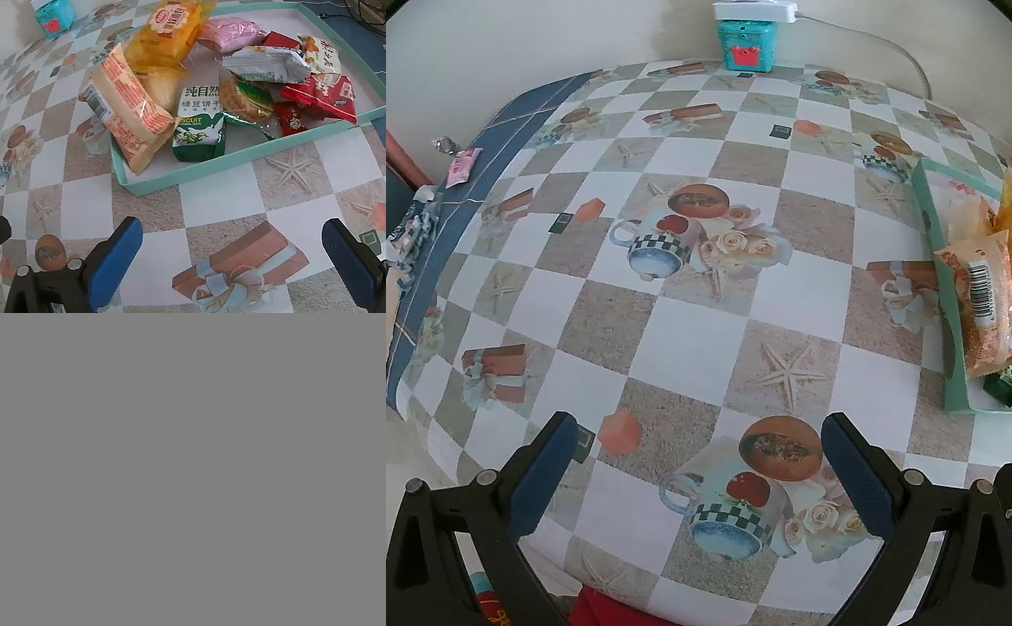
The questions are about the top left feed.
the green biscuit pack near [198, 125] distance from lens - 17.2 centimeters
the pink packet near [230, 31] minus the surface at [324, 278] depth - 7.4 centimeters
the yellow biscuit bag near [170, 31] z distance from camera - 16.5 centimeters
